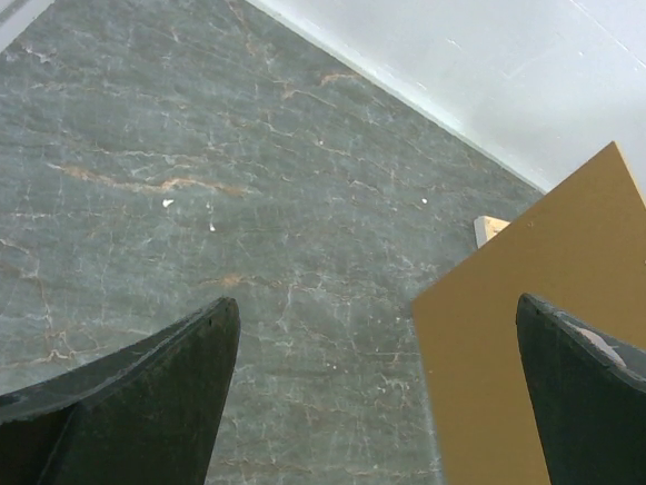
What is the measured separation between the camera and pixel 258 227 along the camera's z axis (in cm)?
51.4

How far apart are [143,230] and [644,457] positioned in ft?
1.471

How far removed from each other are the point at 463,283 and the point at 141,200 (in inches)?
12.48

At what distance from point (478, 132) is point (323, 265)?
37.5 centimetres

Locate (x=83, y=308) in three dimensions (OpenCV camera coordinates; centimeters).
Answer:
(-19.3, 5.4, 41.5)

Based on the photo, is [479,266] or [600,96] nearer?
[479,266]

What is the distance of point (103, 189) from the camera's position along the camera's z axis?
1.516 feet

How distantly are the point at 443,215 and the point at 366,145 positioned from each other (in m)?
0.140

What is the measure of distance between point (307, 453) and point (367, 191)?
0.308 metres

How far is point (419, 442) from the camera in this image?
1.612ft

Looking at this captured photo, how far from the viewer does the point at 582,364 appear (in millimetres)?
94

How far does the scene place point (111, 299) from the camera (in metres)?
0.427

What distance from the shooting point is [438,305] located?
1.679 ft

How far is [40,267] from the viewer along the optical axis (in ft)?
1.361

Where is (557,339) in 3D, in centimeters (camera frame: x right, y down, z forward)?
(5.6, 2.3, 10.8)

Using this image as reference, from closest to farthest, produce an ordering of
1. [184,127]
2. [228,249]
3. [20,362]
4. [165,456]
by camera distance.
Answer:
[165,456] → [20,362] → [228,249] → [184,127]

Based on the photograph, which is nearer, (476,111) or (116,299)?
(116,299)

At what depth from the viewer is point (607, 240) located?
1.036ft

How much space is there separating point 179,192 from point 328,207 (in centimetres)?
16.3

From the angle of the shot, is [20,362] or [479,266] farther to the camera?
[479,266]

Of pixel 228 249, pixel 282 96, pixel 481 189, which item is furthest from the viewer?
pixel 481 189

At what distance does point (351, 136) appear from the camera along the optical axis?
0.626m

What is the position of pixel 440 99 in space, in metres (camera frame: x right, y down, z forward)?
(0.178, -0.216, 0.711)
